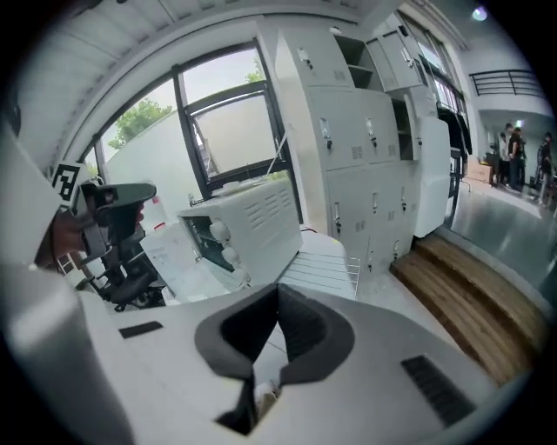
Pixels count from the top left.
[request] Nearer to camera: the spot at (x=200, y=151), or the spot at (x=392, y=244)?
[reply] Looks like the spot at (x=392, y=244).
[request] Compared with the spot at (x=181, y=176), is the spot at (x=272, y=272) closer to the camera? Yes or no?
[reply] Yes.
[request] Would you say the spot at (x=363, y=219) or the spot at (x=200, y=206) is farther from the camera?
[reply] The spot at (x=363, y=219) is further away.
